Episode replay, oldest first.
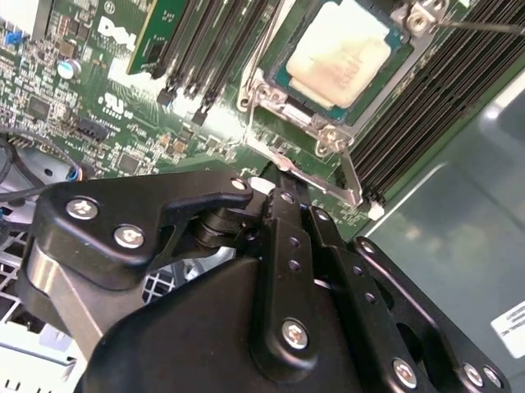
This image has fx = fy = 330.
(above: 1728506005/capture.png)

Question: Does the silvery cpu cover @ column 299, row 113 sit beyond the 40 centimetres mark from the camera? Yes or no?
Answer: no

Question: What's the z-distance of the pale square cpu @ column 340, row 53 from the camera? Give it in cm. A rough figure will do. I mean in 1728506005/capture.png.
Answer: 16 centimetres

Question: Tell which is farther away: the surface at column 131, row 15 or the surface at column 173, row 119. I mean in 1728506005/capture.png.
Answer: the surface at column 173, row 119

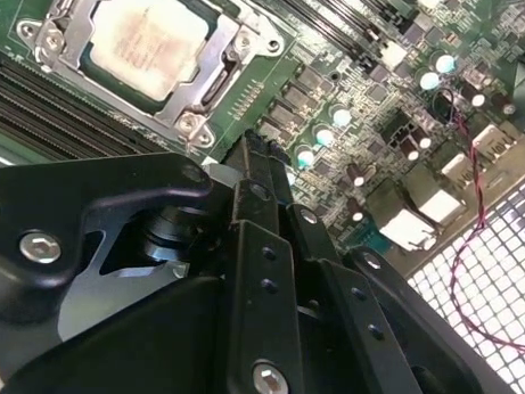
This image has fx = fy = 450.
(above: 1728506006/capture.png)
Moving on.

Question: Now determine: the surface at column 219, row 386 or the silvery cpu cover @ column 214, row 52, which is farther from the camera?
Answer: the silvery cpu cover @ column 214, row 52

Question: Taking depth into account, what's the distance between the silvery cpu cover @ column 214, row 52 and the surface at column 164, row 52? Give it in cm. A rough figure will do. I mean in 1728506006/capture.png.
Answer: 2 centimetres

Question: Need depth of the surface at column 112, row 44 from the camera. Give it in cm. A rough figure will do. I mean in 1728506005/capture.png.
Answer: 17 centimetres

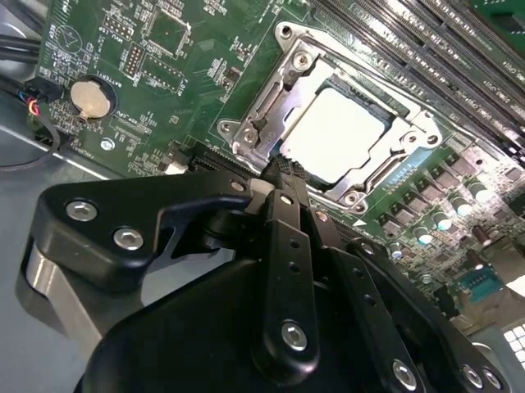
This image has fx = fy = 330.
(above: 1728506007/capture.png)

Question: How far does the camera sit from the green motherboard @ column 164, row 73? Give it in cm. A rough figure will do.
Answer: 16 centimetres

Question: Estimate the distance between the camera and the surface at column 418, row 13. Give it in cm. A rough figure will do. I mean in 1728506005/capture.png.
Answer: 16 centimetres

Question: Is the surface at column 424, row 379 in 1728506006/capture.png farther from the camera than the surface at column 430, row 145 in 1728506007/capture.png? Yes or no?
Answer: no

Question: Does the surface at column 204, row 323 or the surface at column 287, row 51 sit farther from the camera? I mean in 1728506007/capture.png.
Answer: the surface at column 287, row 51

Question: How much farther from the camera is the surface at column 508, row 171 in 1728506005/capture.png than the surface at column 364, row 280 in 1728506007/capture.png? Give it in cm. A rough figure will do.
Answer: 7 centimetres

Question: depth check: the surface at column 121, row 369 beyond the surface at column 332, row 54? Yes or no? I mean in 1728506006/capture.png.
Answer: no

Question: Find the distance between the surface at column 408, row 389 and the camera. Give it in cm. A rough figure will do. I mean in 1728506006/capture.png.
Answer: 8 centimetres

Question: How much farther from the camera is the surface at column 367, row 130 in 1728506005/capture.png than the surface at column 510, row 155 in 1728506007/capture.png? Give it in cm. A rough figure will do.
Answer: 3 centimetres

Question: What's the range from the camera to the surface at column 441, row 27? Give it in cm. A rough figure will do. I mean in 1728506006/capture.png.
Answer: 20 centimetres

